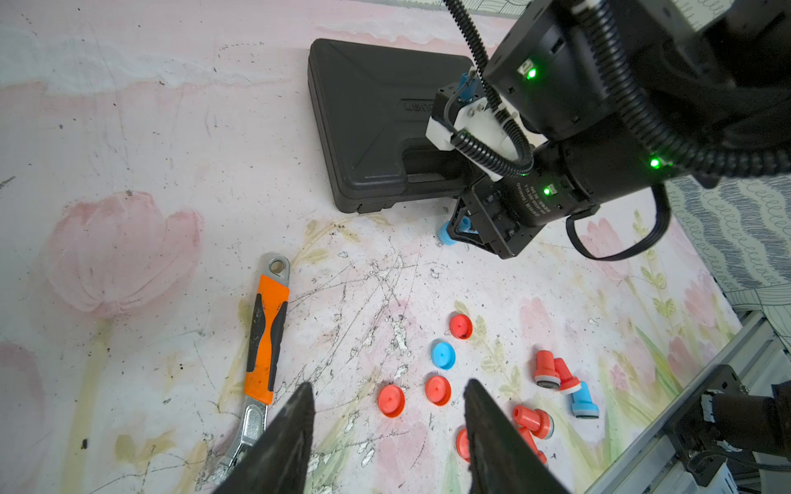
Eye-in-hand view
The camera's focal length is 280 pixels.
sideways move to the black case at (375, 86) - left: 1.7 centimeters
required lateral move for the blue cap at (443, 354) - right
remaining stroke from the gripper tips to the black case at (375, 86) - 29.3 centimeters
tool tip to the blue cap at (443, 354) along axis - 15.6 centimeters
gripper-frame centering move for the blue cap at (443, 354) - right: 5.8 centimeters, down: 15.3 centimeters
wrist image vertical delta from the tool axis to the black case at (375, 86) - up: 9.1 centimeters
